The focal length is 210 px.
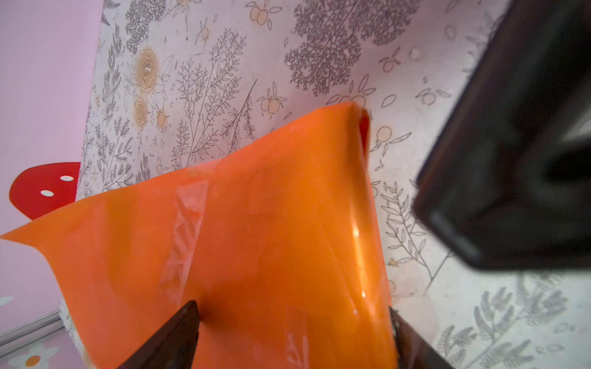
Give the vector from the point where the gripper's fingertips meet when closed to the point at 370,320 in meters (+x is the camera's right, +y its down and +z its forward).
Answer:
(0.029, -0.008, -0.022)

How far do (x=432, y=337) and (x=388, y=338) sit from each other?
0.070 metres

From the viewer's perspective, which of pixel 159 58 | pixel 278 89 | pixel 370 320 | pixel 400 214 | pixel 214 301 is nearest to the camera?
pixel 370 320

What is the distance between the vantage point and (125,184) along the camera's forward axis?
25.1cm

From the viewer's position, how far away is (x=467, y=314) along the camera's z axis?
4.35 inches

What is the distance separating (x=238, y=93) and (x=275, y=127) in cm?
4.4

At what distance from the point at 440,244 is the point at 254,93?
0.153m

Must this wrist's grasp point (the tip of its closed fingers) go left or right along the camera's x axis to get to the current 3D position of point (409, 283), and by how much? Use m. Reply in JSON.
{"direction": "right", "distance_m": 0.071}

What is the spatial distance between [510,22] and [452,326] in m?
0.143

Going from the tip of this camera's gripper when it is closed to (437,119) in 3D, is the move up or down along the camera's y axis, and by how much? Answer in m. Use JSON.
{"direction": "up", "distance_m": 0.086}

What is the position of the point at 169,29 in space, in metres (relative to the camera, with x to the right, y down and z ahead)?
(-0.111, -0.142, 0.192)

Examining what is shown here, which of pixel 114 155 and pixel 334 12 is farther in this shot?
pixel 114 155

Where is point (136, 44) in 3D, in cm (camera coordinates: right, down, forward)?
(-15.8, -14.4, 21.6)

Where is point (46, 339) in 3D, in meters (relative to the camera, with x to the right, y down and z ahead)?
(-0.453, 0.258, 0.384)

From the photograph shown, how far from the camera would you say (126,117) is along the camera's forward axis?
0.238 meters

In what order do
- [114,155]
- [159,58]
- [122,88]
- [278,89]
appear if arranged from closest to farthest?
1. [278,89]
2. [159,58]
3. [122,88]
4. [114,155]

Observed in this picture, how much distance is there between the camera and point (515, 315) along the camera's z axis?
102 millimetres

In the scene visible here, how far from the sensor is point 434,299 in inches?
4.60

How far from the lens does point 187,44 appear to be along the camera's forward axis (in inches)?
7.22

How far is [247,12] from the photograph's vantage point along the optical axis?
153 mm

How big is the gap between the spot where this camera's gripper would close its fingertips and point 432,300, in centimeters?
8.4

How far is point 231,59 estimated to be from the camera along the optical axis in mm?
164

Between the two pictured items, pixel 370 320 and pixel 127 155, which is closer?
pixel 370 320

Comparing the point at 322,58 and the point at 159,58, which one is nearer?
the point at 322,58

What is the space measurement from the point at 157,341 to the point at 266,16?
18.3 cm

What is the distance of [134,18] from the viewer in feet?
0.700

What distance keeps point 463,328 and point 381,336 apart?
0.249 feet
